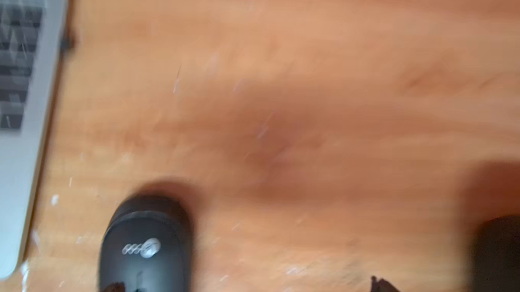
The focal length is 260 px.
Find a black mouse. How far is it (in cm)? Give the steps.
Location: (147, 240)
Endpoints: (99, 274), (190, 279)
Size in pixels = sqrt((190 - 99)^2 + (279 - 274)^2) = 91 px
Physical size ≈ 5.6 cm
Distance = focal length * physical size / size in pixels = 260 * 5.6 / 91 = 16.0 cm
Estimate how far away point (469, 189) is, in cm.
21.8
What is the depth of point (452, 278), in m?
0.20
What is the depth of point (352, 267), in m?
0.20
